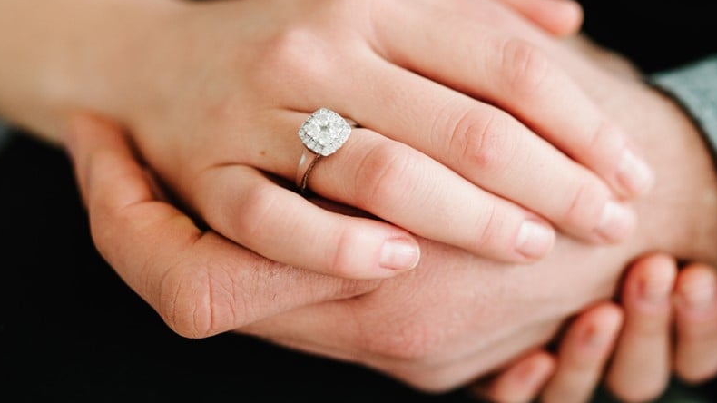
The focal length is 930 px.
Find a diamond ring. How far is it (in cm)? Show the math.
Location: (320, 140)
Edge pixels: (297, 183), (337, 113)
Apparent size = √((337 − 297)² + (183 − 113)²) = 81 px
Physical size ≈ 2.1 cm
Distance = focal length × physical size ÷ apparent size = 930 × 2.1 ÷ 81 = 24.1 cm
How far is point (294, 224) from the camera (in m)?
0.23
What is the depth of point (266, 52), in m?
0.26
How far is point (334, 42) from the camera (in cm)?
25.8
